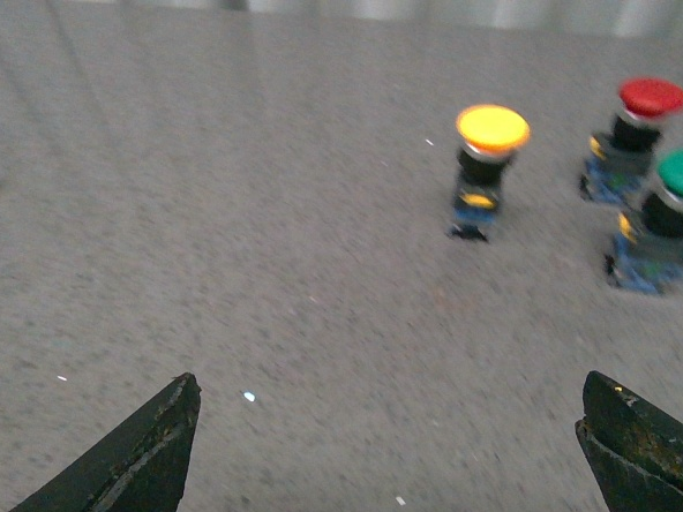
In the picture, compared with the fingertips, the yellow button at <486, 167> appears higher.
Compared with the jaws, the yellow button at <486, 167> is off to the right.
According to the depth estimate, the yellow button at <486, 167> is 0.26 metres from the camera.
